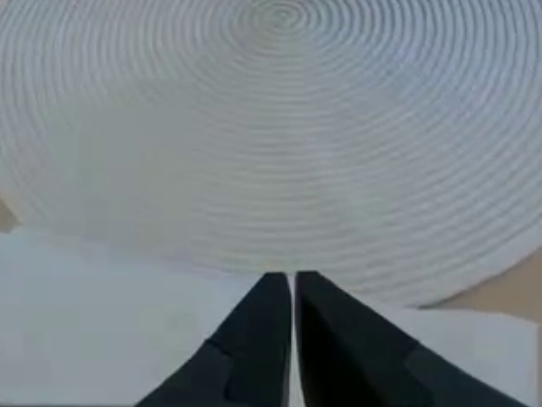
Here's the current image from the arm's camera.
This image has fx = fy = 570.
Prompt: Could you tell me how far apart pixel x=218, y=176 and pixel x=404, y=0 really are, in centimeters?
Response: 16.8 cm.

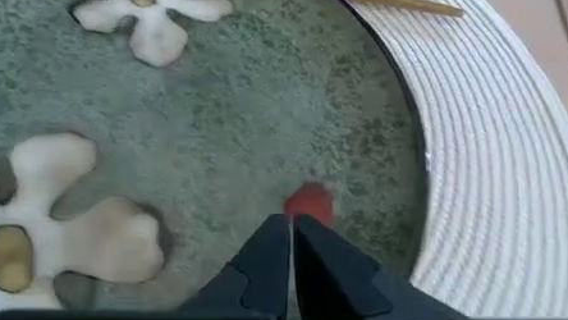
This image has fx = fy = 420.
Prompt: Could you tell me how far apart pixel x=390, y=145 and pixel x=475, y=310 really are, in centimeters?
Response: 7.1 cm.

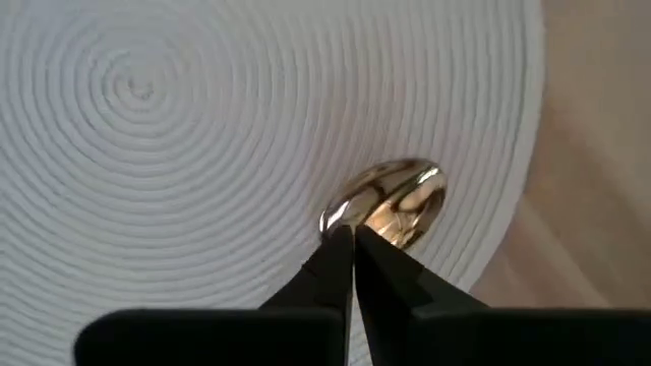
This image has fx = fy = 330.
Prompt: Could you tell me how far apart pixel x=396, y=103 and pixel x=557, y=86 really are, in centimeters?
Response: 7.7 cm.

